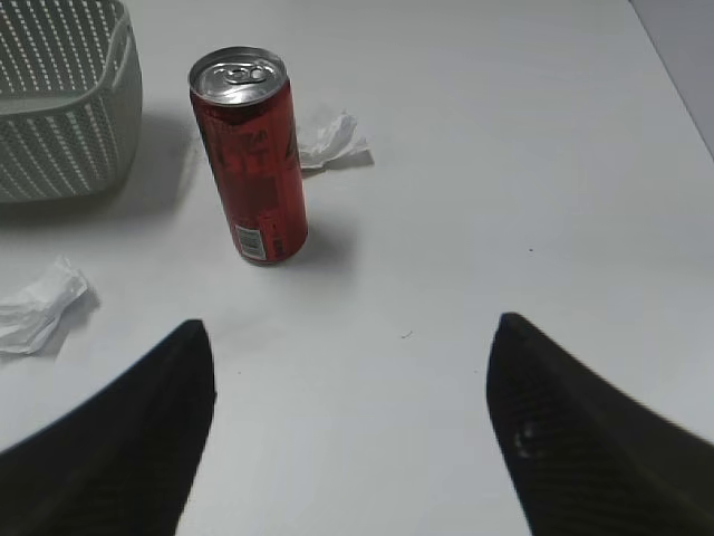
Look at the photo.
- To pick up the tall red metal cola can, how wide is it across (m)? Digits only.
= 0.053
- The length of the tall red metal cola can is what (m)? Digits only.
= 0.148
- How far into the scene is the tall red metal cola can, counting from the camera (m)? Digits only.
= 0.313
